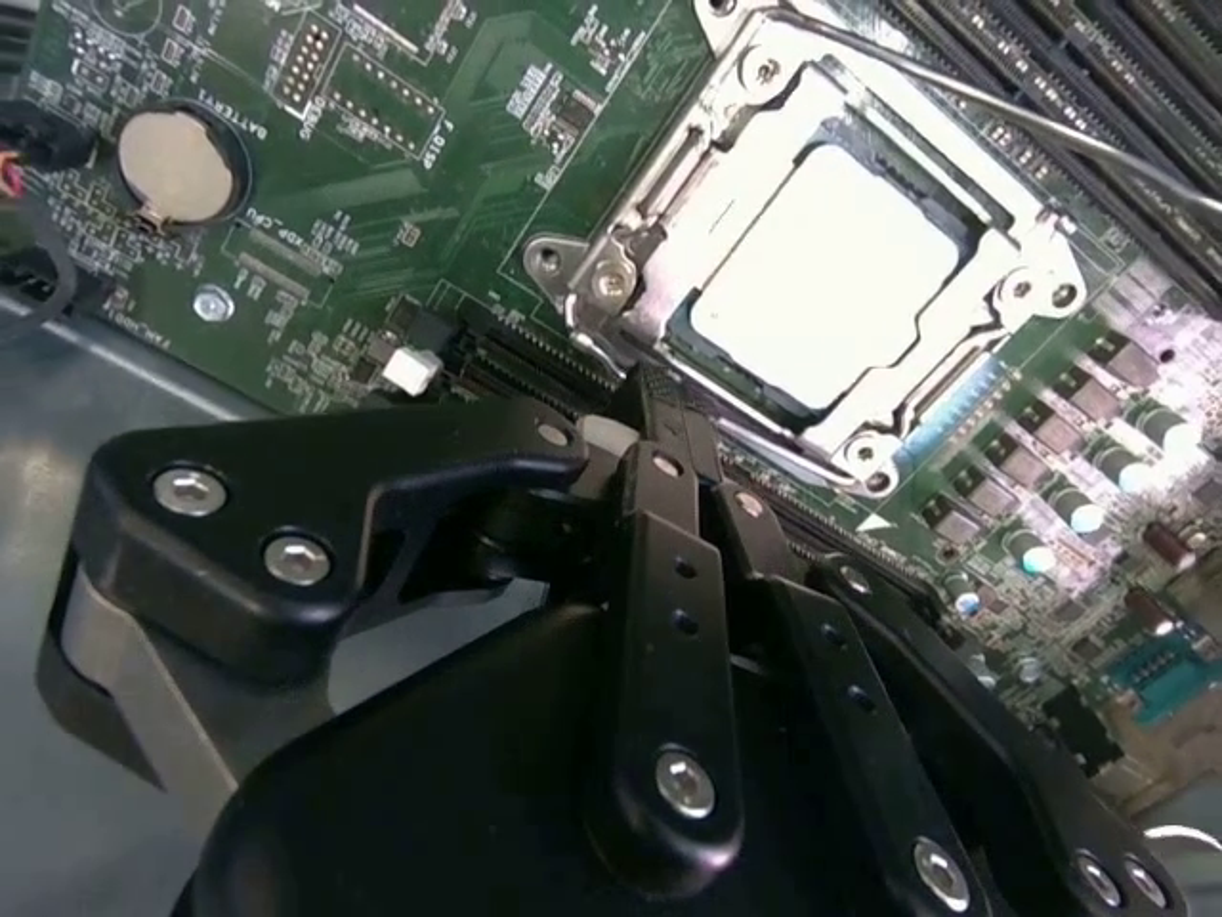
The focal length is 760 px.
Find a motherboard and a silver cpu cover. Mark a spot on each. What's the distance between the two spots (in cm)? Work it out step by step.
Motherboard: pixel (944, 329), depth ≈ 15.7 cm
Silver cpu cover: pixel (812, 276), depth ≈ 14.8 cm
Difference in the image plane ≈ 3.1 cm
Depth difference = 15.7 - 14.8 = 0.9 cm
Total distance = sqrt(difference in the image plane^2 + depth difference^2) = sqrt(3.1^2 + 0.9^2) = 3.2 cm
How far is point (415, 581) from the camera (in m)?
0.10
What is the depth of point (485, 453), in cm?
9.9
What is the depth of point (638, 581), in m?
0.09
